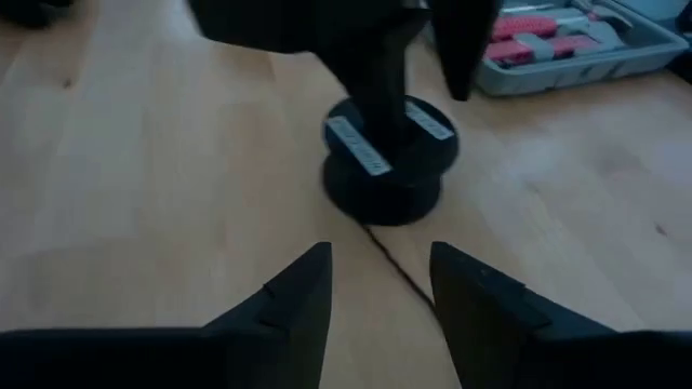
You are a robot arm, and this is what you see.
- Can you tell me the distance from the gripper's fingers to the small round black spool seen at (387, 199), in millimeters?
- 68 mm
